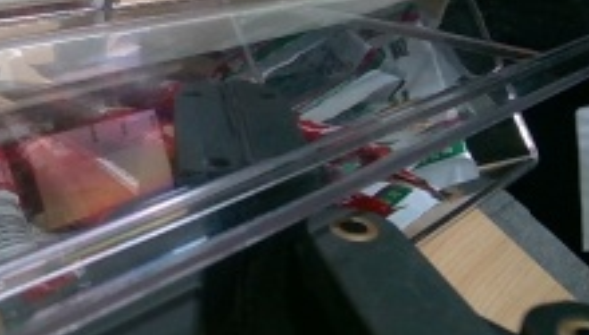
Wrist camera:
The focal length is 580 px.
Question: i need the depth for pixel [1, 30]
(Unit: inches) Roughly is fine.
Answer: approximately 4 inches

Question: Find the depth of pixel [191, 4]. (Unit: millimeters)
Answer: approximately 156 millimeters

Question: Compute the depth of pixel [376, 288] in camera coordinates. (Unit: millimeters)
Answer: approximately 67 millimeters

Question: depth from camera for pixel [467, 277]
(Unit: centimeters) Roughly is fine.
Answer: approximately 51 centimeters

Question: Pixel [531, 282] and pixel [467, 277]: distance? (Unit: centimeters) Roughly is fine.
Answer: approximately 7 centimeters

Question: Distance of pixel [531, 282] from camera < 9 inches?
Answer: no

